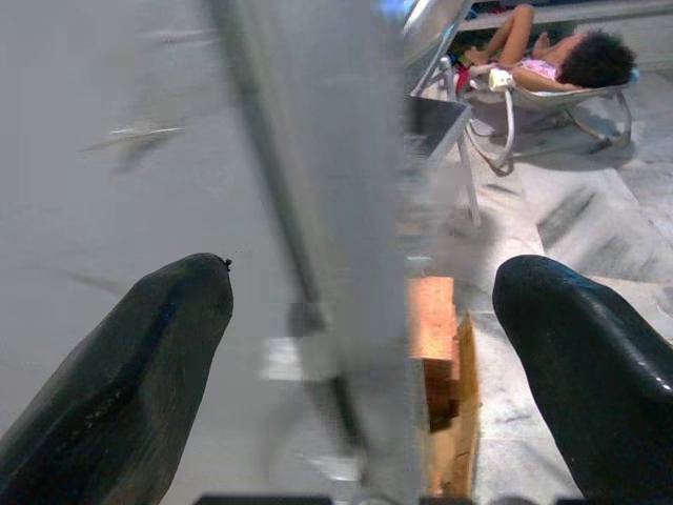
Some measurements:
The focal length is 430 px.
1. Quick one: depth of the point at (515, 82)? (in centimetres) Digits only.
125.4
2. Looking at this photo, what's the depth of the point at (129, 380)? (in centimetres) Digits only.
6.0
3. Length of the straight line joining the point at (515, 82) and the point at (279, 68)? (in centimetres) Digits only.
134.5
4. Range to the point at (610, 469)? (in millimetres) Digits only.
67
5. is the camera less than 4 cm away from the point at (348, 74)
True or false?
false
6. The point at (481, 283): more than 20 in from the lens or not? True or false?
true
